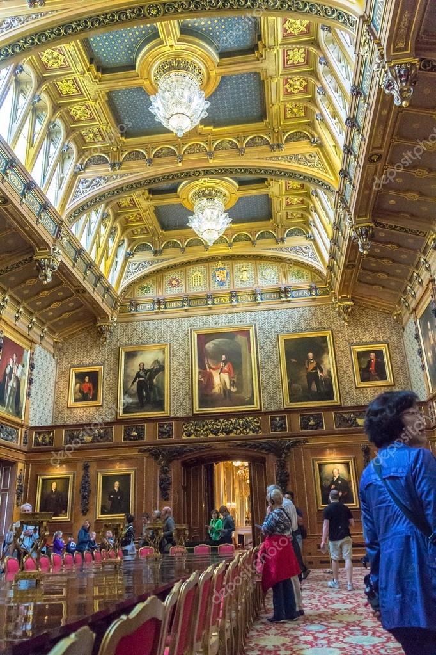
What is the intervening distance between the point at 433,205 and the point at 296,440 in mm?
7826

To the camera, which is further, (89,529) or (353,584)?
(89,529)

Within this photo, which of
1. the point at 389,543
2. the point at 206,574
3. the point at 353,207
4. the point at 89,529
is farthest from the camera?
the point at 89,529

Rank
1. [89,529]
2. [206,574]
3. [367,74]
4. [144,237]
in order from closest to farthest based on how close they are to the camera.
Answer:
[206,574], [367,74], [89,529], [144,237]

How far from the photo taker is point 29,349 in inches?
628

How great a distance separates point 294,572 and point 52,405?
1285 cm

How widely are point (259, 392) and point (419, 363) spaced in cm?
497

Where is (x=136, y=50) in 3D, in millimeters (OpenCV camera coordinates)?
(-1741, -5912, 10750)

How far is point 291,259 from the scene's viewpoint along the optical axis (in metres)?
18.0

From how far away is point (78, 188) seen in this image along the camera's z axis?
532 inches

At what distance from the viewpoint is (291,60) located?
440 inches

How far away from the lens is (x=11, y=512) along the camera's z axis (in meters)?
14.5

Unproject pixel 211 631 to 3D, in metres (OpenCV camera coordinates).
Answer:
(-0.05, 2.18, 3.62)

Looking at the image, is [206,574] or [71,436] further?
[71,436]

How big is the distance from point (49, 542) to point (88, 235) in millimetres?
9134

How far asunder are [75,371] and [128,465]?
13.1 ft

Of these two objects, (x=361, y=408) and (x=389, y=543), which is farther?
(x=361, y=408)

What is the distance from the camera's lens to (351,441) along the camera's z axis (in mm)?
15281

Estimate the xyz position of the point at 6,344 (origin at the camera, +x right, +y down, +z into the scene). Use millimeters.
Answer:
(-6069, 494, 14414)

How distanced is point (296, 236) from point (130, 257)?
20.0 ft

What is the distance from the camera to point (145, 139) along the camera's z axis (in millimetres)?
13273

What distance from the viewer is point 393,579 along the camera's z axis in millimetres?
2041

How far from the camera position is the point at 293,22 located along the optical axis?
1022cm
